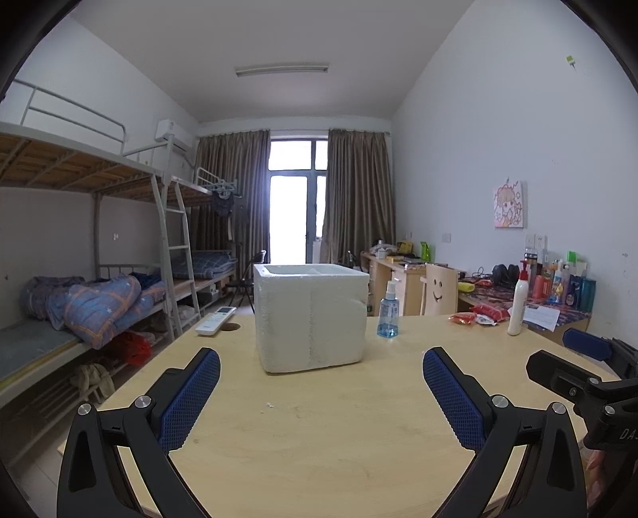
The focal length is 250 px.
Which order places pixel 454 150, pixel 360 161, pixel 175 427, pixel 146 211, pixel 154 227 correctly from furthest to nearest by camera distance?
pixel 360 161
pixel 154 227
pixel 146 211
pixel 454 150
pixel 175 427

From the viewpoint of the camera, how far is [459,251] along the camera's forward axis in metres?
1.886

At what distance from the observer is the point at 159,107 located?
7.297ft

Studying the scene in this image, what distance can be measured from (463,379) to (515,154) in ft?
5.659

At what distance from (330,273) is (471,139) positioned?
191.6 centimetres

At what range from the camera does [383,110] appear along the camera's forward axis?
323.5cm

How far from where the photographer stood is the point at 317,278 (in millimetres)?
367

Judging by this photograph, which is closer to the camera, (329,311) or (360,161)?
(329,311)

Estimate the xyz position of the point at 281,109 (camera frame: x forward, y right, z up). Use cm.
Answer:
(329.7, -64.7, 273.8)

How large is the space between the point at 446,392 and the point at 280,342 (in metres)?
0.307

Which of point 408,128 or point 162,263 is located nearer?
point 162,263

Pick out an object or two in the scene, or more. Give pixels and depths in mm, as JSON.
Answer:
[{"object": "white remote", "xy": [215, 321], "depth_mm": 551}, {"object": "round pale-wood desk", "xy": [319, 430], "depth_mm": 250}, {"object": "white pump bottle", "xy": [518, 307], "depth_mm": 476}]

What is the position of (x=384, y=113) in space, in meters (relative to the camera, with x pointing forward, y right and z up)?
(3.330, 1.065, 2.725)

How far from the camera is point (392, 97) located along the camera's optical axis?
2.821 metres

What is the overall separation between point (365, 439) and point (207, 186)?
3.149 meters

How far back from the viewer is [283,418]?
270 millimetres

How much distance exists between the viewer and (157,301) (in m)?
1.628

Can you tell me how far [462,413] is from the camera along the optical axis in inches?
2.70
